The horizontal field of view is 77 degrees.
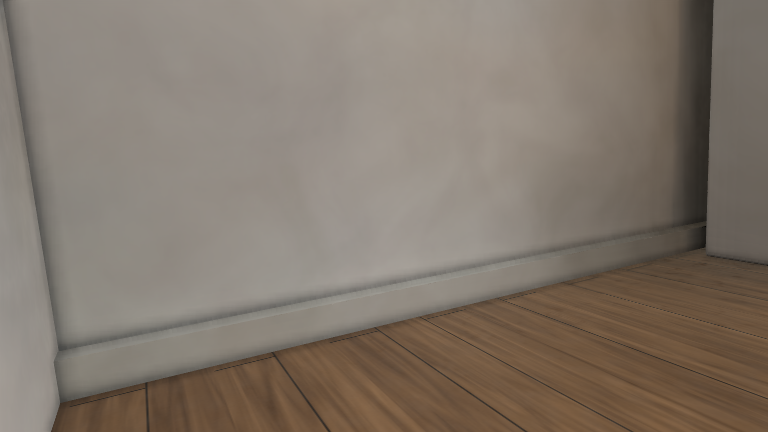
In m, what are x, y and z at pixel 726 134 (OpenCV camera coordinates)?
(1.222, -0.291, 1.724)

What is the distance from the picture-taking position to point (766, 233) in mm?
1648

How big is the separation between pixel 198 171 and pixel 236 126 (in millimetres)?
140

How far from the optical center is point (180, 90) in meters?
1.10

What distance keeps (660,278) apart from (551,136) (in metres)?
0.59

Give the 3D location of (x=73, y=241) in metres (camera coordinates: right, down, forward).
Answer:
(-0.666, 0.055, 1.037)

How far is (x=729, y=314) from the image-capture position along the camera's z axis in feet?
4.10

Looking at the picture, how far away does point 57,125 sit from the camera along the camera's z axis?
100.5 centimetres

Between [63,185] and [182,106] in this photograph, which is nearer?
[63,185]

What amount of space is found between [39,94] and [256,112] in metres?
0.44

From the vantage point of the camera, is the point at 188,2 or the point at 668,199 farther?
the point at 668,199

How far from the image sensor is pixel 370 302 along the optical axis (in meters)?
1.30

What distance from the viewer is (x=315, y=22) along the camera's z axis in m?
1.23

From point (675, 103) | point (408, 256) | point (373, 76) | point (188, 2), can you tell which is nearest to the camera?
point (188, 2)

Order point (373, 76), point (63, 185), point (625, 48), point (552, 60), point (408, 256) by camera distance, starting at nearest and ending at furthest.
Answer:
point (63, 185)
point (373, 76)
point (408, 256)
point (552, 60)
point (625, 48)

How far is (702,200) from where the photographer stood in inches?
81.00

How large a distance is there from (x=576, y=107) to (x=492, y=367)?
1.04 metres

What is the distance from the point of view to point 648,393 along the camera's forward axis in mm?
895

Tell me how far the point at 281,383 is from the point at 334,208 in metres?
0.47

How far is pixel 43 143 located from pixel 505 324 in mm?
1146

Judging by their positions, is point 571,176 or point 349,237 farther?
point 571,176

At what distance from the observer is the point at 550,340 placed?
1.16m

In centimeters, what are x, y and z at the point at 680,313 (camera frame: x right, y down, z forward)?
(78.4, 25.8, 127.8)
